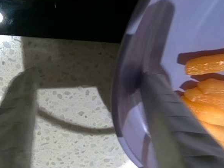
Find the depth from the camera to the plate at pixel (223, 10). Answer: 13.9 cm
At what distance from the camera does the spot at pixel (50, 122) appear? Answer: 15.5 cm
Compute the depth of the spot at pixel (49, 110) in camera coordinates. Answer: 15.0 cm
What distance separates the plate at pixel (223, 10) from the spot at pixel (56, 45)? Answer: 8.7 cm
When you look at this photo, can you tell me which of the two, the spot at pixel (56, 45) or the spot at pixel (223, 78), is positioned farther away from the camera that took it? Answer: The spot at pixel (223, 78)
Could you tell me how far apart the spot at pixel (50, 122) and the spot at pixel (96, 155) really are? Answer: 4.4 cm
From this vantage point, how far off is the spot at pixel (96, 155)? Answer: 17.7 cm
